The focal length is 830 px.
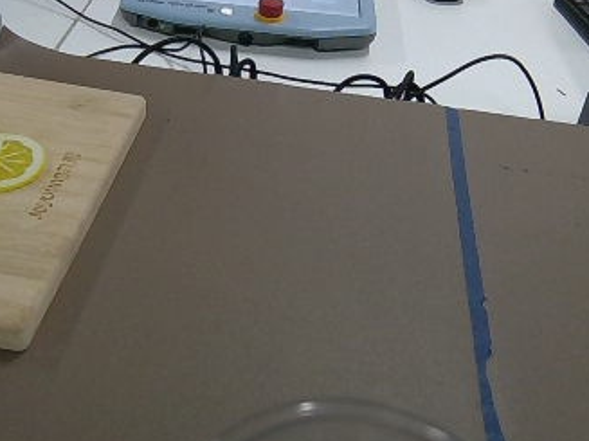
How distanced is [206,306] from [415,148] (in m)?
0.231

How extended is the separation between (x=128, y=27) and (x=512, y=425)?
0.674 m

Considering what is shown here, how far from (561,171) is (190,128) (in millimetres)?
273

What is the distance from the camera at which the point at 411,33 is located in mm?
1018

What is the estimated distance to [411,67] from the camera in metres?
0.948

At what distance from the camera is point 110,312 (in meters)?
0.453

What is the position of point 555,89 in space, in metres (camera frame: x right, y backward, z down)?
(0.295, -0.948, -0.149)

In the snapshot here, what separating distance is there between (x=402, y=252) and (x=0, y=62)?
0.342 m

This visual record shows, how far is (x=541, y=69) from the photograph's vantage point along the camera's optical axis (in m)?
0.985

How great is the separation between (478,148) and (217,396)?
0.310m

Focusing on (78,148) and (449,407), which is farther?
(78,148)

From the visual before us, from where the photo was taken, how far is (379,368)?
1.468 feet

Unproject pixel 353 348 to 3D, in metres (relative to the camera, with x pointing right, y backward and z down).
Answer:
(0.032, -0.457, 0.069)

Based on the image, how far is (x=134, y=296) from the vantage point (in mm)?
465

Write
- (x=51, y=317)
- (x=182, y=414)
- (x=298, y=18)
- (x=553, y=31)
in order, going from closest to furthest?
(x=182, y=414)
(x=51, y=317)
(x=298, y=18)
(x=553, y=31)

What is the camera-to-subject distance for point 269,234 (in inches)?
20.56

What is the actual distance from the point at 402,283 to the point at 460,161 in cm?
15.0

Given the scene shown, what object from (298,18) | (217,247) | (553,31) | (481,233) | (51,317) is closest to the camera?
(51,317)

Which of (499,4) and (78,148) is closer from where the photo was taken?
(78,148)

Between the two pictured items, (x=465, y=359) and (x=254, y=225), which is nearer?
(x=465, y=359)

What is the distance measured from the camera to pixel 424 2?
1098 mm

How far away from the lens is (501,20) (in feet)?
3.543

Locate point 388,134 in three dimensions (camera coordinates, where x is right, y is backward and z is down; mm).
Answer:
(71, -632, -66)
